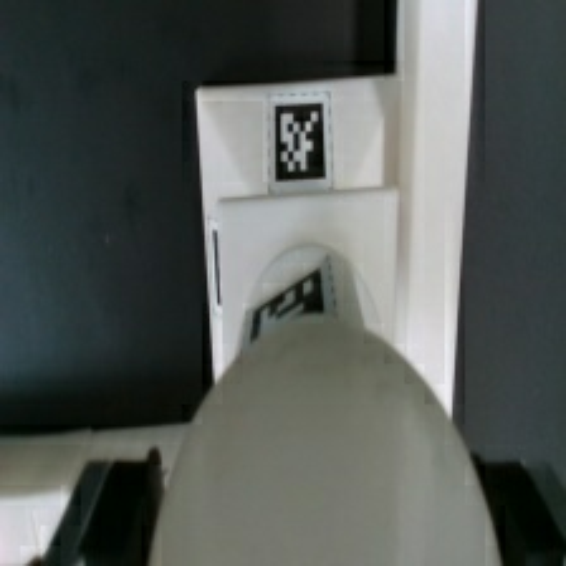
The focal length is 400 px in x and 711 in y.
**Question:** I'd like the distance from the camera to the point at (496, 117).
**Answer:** about 18.0 cm

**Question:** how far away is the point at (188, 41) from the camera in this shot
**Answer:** about 17.2 cm

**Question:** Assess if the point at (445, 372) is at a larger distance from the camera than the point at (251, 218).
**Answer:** yes

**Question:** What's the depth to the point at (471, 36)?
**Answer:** about 14.4 cm

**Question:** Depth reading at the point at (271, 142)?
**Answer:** about 16.3 cm

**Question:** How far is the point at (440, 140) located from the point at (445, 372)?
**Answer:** about 5.6 cm

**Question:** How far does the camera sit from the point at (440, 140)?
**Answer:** about 15.1 cm

